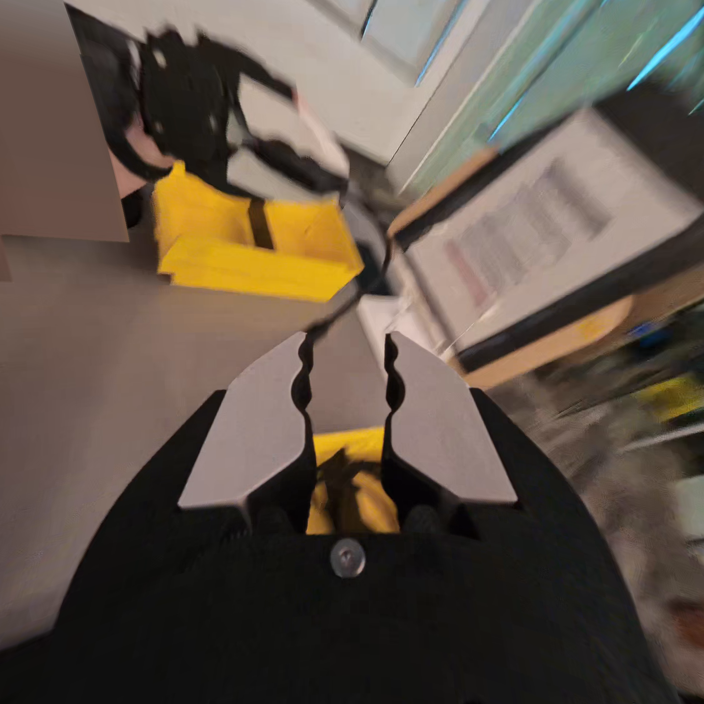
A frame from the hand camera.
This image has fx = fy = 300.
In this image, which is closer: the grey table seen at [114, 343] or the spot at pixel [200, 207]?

the grey table seen at [114, 343]

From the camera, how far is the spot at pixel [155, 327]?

0.380 m

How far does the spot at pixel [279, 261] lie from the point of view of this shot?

0.434 m

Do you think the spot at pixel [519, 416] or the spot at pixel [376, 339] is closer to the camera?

the spot at pixel [376, 339]

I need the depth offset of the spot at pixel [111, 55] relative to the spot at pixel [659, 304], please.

-2.057 m

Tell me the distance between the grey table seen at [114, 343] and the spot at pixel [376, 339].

0.414 m

